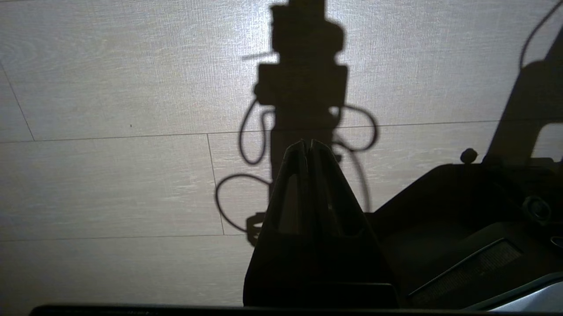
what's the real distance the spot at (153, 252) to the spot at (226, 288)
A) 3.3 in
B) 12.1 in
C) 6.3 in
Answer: C
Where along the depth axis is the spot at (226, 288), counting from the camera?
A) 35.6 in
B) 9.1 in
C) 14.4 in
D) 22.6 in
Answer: D
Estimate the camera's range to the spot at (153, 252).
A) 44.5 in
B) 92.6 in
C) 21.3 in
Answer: C
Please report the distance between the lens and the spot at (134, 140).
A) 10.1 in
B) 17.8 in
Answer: B
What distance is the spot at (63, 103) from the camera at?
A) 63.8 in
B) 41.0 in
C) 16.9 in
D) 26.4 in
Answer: C
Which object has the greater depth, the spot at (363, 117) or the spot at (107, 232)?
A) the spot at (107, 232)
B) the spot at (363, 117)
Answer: A
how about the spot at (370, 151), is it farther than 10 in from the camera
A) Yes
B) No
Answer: A
